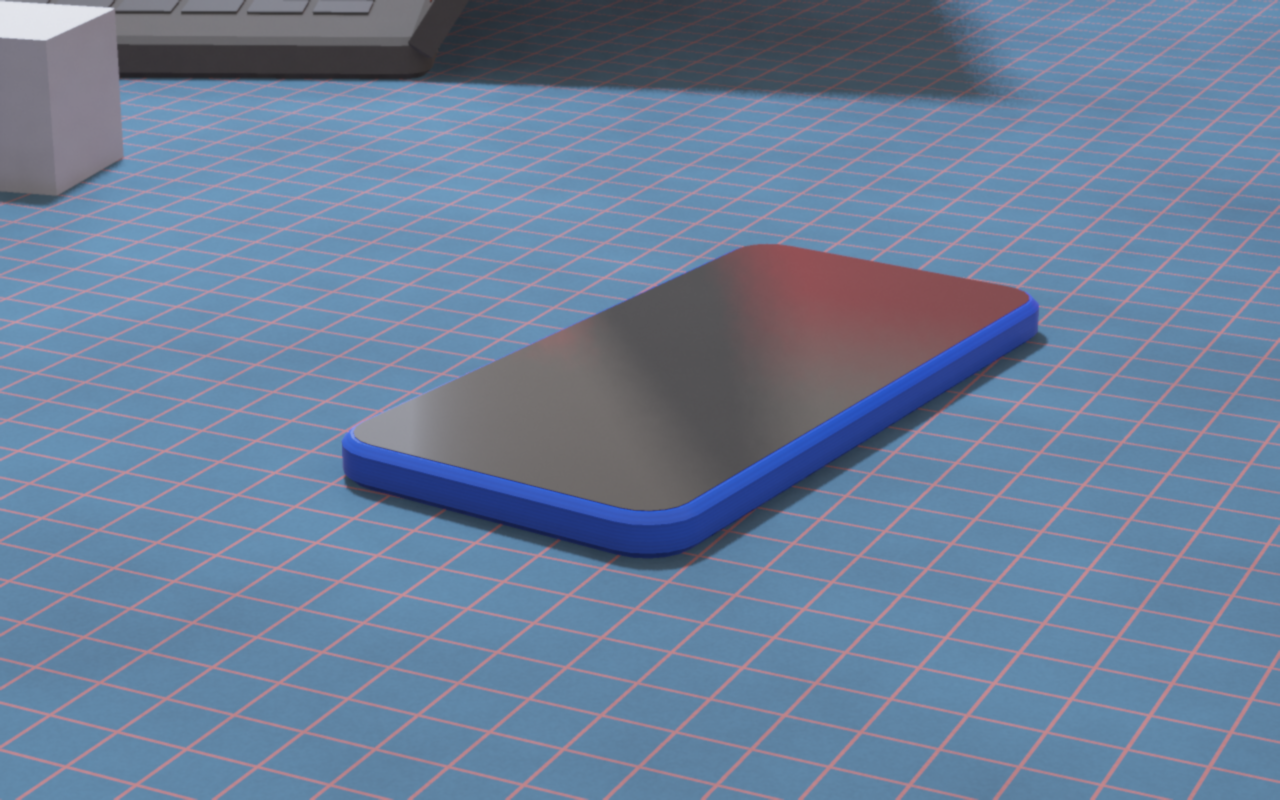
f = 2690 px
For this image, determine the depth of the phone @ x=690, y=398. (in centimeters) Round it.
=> Approximately 48 centimetres
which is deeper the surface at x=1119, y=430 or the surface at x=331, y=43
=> The surface at x=331, y=43
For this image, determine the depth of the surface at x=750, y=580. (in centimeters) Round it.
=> Approximately 43 centimetres
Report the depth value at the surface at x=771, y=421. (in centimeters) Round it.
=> Approximately 47 centimetres
